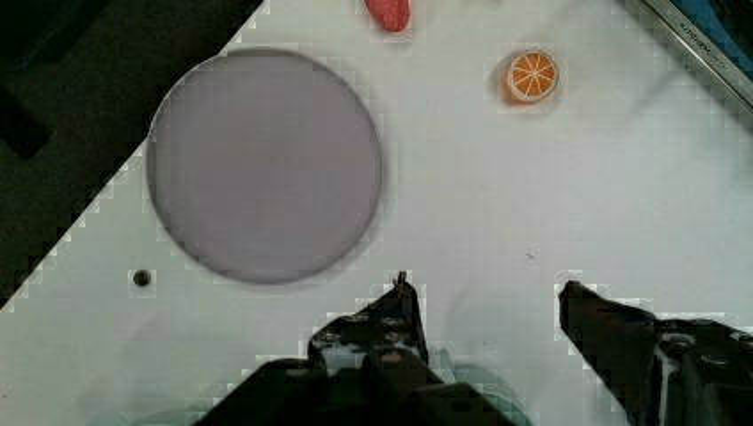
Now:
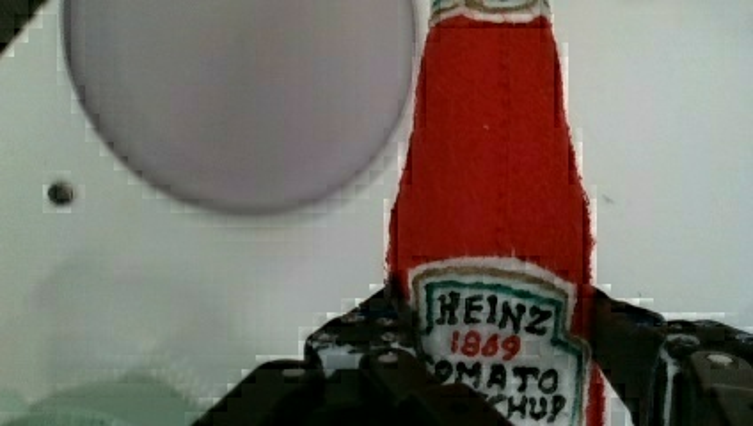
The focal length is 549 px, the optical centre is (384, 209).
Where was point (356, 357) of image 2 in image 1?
on the gripper
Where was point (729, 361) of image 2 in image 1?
on the gripper
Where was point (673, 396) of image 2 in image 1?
on the gripper
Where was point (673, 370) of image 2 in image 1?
on the gripper
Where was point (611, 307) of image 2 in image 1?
on the gripper
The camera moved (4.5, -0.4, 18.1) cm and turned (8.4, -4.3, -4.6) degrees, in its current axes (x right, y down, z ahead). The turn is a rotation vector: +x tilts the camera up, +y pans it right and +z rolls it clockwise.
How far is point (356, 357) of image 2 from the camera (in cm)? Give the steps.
Match in image 1: it moves with the camera, so can't triangulate
Depth ≈ 11.4 cm
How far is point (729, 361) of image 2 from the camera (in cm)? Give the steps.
Match in image 1: it moves with the camera, so can't triangulate
Depth ≈ 11.0 cm
